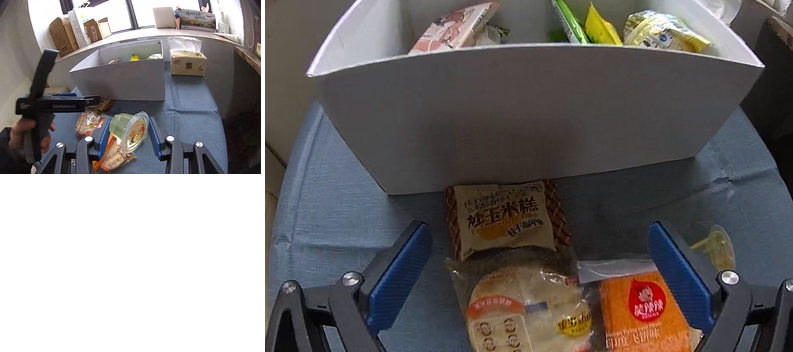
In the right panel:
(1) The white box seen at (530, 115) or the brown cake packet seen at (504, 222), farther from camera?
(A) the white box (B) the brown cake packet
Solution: B
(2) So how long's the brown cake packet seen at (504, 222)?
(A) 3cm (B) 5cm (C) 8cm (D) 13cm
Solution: C
